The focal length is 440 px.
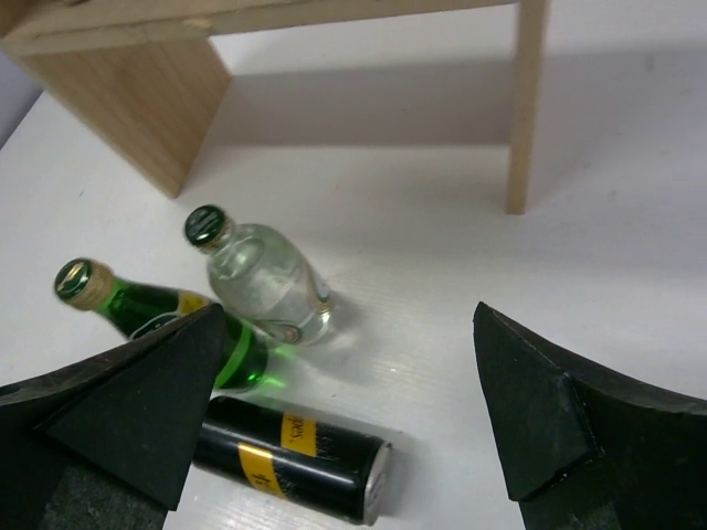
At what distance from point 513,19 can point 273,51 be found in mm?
305

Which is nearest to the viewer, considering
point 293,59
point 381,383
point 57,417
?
point 57,417

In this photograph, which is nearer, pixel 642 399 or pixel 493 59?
pixel 642 399

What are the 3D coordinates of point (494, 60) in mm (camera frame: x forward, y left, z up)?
(471, -144, 221)

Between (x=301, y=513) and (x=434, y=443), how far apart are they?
0.11 m

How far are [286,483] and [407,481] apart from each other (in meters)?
0.09

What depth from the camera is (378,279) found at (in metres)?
0.39

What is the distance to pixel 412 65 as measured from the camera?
0.50 m

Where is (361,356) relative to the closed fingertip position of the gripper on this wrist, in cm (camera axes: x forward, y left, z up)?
(21.8, -0.5, -6.0)

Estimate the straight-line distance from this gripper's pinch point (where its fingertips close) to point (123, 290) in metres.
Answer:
0.17

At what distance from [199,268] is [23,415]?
0.41 m

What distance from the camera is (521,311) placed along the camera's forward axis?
1.141 ft

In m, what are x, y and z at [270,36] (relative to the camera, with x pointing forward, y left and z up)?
(0.597, 0.127, 0.312)

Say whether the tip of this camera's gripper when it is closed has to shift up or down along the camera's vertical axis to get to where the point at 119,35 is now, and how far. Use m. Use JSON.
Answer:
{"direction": "up", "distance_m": 0.173}

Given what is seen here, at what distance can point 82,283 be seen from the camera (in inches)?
9.05

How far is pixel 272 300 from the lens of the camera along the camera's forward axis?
0.30 m

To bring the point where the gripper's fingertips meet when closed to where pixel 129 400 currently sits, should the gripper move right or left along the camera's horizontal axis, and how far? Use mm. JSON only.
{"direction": "left", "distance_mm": 44}

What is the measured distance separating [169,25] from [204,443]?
0.28 metres

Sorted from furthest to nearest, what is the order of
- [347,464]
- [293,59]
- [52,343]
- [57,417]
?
[293,59], [52,343], [347,464], [57,417]

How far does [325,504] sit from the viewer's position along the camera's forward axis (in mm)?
282

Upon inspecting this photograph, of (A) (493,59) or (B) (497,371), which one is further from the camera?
(A) (493,59)

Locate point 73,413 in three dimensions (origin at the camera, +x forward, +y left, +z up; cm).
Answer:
(7.5, 5.0, -2.6)

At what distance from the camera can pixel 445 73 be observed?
482 millimetres

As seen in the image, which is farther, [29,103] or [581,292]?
[29,103]

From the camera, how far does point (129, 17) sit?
287 mm

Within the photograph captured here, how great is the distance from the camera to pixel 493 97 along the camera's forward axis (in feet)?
1.47

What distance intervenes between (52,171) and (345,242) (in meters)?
0.46
